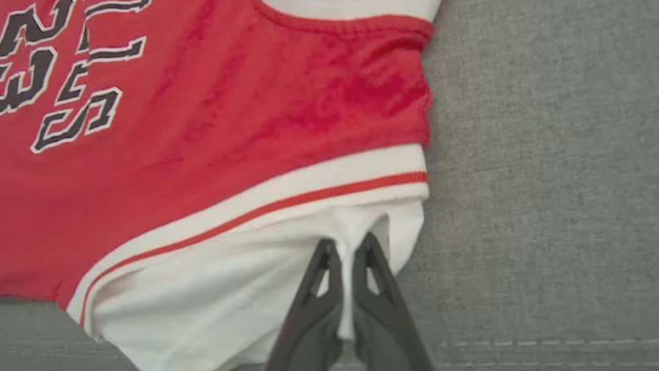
**Question:** What's the spatial distance between pixel (523, 293) and pixel (598, 128)?
1: 2.1 in
2: 3.5 in
3: 0.8 in
4: 1.3 in
**Answer:** 1

**Question:** which is deeper pixel (183, 157) or pixel (181, 298)
1: pixel (183, 157)
2: pixel (181, 298)
**Answer:** 1

**Question:** between pixel (598, 128) and pixel (320, 129) which is further from camera
1: pixel (598, 128)
2: pixel (320, 129)
**Answer:** 2

**Question:** How much distance lies between pixel (320, 129) and pixel (181, 298), point to point?
1: 1.6 in
2: 3.0 in
**Answer:** 2

**Question:** Is pixel (523, 293) at a shallower depth than pixel (295, 8)?
1: Yes
2: No
**Answer:** 1

